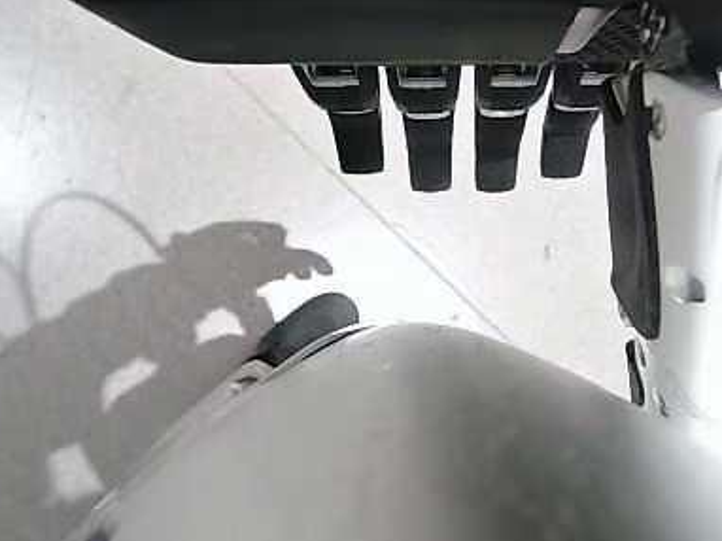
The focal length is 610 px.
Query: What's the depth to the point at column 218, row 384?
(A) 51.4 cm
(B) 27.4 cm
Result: (A) 51.4 cm
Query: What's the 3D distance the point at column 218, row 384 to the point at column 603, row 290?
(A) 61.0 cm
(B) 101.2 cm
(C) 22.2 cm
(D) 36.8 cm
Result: (D) 36.8 cm
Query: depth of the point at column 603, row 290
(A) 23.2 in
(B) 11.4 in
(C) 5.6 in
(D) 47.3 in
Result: (A) 23.2 in
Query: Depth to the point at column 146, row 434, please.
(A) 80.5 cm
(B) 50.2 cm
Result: (B) 50.2 cm
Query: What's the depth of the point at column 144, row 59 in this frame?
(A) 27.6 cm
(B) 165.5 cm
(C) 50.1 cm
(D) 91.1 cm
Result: (C) 50.1 cm
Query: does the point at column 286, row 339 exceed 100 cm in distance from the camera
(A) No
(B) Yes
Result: (A) No
